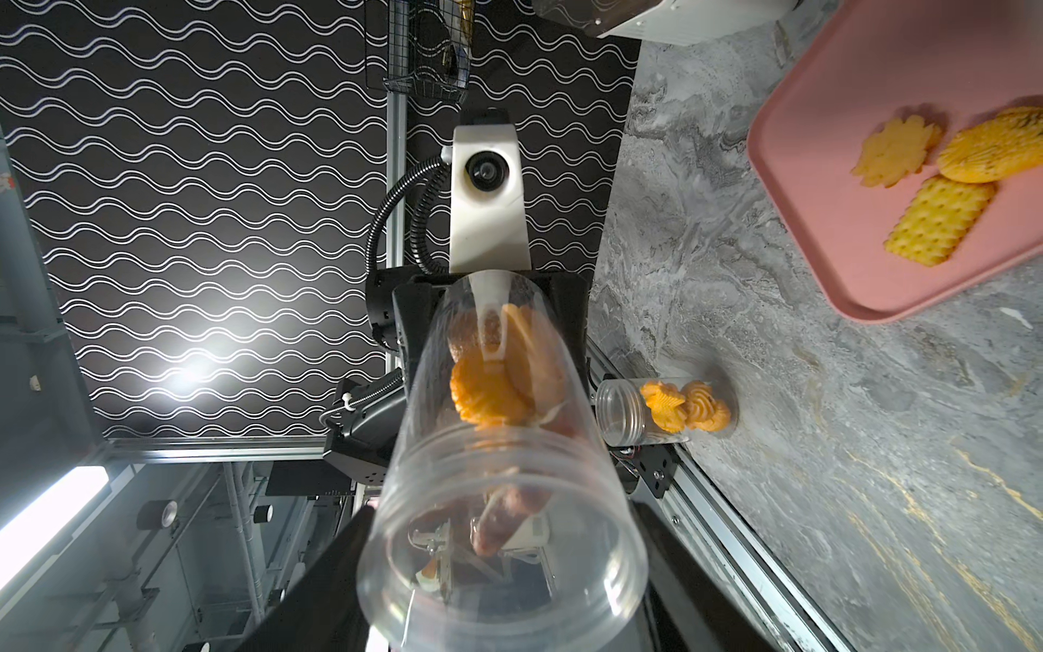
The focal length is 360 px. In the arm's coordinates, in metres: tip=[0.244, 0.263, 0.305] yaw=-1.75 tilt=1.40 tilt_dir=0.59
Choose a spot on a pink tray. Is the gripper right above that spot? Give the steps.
Pink tray: pixel (835, 186)
Where the gripper would land: right of the image
Offset right in the image ≈ -0.074 m
Offset up in the image ≈ 0.208 m
Image right, in the arm's axes = (cos(yaw), sin(yaw)) = (cos(-1.75), sin(-1.75)) = (-0.178, -0.984)
Image up, in the arm's axes = (-sin(yaw), cos(yaw)) = (0.984, -0.178)
Move = offset right × image right + offset up × image up = -0.074 × (-0.178, -0.984) + 0.208 × (0.984, -0.178) = (0.218, 0.036) m
Target = tip + move = (0.244, 0.263) + (0.218, 0.036) = (0.462, 0.299) m
Length of the move = √(0.218² + 0.036²) = 0.221 m
Lined up (within 0.02 m)? 0.221 ≥ 0.02, so no
